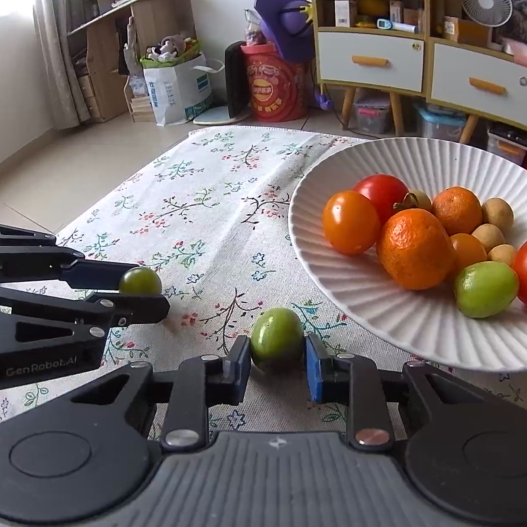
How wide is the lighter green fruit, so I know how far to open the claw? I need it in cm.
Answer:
About 2.4 cm
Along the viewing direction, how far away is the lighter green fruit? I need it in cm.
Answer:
About 13.5 cm
